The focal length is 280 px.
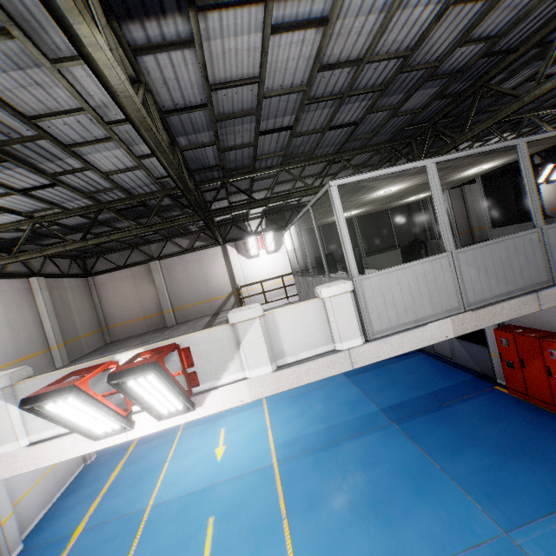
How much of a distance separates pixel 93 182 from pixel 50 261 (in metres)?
8.32

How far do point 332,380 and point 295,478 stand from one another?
5943 millimetres

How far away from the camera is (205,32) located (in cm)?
367

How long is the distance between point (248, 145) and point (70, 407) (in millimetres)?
6441

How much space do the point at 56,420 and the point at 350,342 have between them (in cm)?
453

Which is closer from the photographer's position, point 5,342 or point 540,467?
point 540,467

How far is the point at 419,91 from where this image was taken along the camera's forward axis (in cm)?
672

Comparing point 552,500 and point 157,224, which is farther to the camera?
point 157,224

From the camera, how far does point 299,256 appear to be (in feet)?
55.1

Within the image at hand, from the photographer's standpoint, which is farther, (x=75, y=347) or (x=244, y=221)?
(x=244, y=221)

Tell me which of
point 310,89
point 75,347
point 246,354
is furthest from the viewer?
point 75,347

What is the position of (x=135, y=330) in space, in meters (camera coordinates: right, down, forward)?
(-8.14, 2.99, 15.83)

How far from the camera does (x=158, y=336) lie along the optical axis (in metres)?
13.0

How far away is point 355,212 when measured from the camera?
32.3 ft

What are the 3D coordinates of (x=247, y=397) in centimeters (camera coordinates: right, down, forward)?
(-54, 208, 483)

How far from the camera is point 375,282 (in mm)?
5145

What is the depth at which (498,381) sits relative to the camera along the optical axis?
9.89m

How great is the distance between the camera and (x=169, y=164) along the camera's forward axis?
14.9 feet

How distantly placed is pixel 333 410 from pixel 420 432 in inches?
129

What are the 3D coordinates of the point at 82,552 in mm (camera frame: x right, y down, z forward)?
(-5116, 7190, 7293)

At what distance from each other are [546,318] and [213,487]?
35.9ft

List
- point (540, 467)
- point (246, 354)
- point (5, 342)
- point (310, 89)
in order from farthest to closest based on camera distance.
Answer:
point (5, 342) → point (540, 467) → point (310, 89) → point (246, 354)

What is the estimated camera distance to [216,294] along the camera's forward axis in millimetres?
16375
